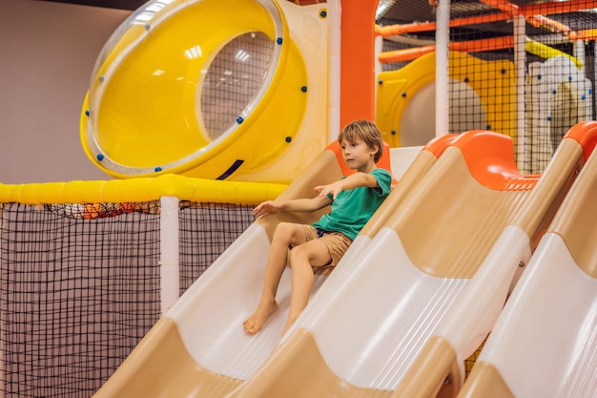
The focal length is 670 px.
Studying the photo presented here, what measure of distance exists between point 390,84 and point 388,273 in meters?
3.06

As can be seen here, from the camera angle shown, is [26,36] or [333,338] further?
[26,36]

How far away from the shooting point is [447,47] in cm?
344

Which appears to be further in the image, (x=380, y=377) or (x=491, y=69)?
(x=491, y=69)

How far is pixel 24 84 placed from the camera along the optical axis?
4.45 m

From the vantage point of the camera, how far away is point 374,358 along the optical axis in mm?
1653

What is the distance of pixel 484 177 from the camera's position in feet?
7.13

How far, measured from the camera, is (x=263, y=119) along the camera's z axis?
8.89 feet

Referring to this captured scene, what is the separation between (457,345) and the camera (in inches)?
55.5

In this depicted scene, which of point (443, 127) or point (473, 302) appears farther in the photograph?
point (443, 127)

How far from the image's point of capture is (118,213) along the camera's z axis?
99.8 inches

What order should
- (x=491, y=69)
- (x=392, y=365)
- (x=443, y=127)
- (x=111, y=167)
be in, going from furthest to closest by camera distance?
(x=491, y=69), (x=443, y=127), (x=111, y=167), (x=392, y=365)

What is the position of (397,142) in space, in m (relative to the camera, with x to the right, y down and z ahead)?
(0.69, -0.39, 4.69)

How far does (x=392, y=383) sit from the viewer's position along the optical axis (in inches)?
62.0

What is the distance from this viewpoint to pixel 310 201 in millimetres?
2236

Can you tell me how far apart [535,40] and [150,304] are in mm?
4085

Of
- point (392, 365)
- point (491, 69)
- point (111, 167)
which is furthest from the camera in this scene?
point (491, 69)

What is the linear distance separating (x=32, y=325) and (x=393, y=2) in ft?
11.3

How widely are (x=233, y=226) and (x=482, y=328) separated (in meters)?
2.04

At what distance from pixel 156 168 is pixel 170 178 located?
433 millimetres

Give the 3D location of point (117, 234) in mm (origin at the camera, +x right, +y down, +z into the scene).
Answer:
(-931, 182, 3453)

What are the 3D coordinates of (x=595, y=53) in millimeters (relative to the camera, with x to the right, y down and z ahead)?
(2244, -1095, 5066)

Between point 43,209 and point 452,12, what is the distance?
149 inches
